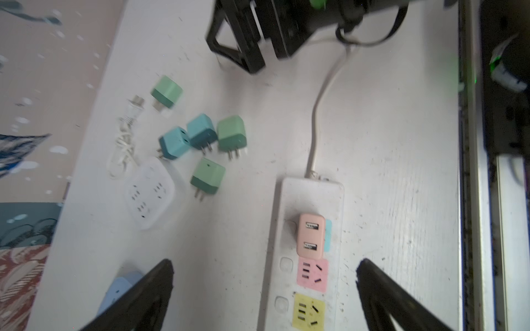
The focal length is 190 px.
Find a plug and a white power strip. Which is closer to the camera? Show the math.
Plug: at (312, 223), depth ~ 18.9 cm
White power strip: at (155, 187), depth ~ 31.3 cm
Comparison: 18.9 < 31.3
Answer: plug
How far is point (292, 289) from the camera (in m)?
0.222
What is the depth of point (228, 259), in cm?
28.3
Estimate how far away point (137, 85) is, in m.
0.423
